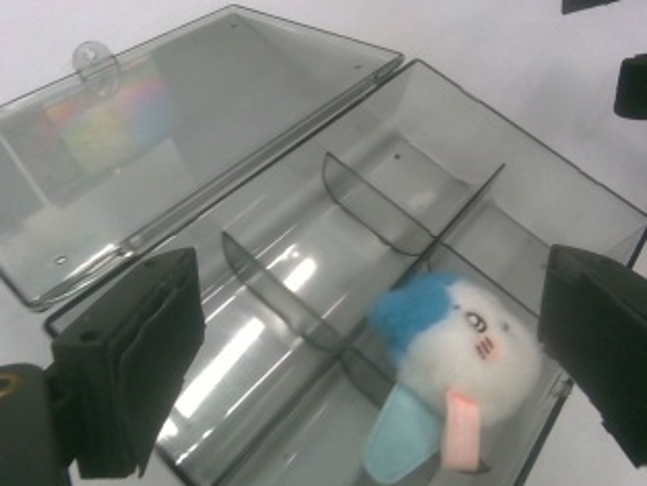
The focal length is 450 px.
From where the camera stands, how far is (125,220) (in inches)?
7.45

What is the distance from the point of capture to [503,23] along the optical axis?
0.324 metres

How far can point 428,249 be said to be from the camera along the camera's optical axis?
179mm

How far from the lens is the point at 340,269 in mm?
194

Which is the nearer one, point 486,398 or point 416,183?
point 486,398

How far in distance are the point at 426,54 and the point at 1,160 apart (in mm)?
240

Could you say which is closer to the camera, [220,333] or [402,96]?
[220,333]

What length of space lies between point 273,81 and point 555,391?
0.201m

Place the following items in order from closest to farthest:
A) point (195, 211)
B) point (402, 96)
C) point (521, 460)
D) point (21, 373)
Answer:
point (21, 373) < point (521, 460) < point (195, 211) < point (402, 96)

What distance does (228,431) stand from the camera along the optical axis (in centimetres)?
15.4

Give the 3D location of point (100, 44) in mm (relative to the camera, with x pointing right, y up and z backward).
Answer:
(-119, 106, -239)

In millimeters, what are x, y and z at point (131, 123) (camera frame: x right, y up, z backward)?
(-93, 58, -216)

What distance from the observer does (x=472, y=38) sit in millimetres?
305

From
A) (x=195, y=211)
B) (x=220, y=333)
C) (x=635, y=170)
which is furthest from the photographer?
(x=635, y=170)

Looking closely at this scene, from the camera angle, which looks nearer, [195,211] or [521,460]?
[521,460]

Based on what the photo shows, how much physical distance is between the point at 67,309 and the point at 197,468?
6.8 cm

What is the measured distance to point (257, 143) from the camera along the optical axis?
223 millimetres

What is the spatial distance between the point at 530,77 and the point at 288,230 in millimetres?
206

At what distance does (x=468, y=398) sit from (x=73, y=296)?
11.5 centimetres

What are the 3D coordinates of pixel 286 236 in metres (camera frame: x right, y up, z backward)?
(-0.016, 0.003, -0.198)

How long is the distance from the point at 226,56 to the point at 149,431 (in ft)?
0.749

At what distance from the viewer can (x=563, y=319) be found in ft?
0.283

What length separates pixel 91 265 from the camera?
0.132 meters
